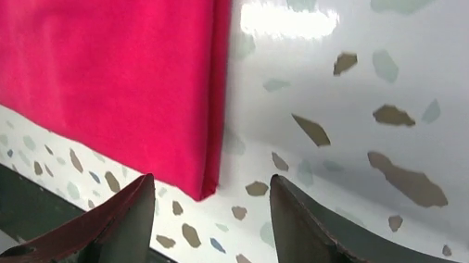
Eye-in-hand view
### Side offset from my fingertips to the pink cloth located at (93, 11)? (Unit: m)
For the fingers to line up with the pink cloth located at (93, 11), the hand should shift 0.055 metres left.

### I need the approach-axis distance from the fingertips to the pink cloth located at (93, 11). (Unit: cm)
The fingertips would draw even with the pink cloth located at (93, 11) after a forward move of 7.1 centimetres.

